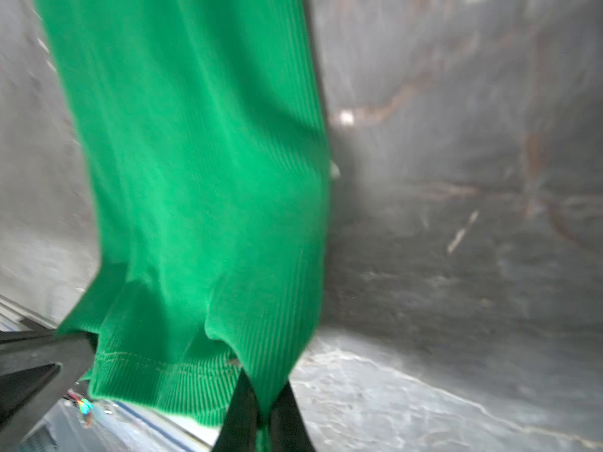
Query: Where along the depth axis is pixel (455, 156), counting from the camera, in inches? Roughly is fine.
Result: about 3 in
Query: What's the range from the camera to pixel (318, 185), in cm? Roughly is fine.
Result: about 9 cm
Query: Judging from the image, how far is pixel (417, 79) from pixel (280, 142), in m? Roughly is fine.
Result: about 0.04 m
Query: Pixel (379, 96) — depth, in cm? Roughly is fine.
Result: about 8 cm
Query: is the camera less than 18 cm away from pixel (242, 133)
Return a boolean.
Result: true
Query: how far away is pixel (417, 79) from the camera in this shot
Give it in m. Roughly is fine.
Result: about 0.08 m
